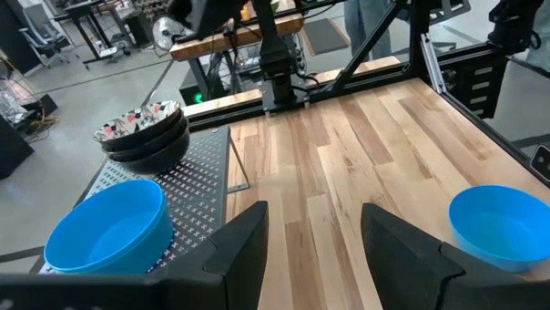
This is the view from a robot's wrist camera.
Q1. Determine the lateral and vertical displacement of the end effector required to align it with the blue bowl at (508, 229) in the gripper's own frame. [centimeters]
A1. 28.4 to the right and 16.2 down

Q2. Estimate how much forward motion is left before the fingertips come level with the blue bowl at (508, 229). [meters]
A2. 0.252

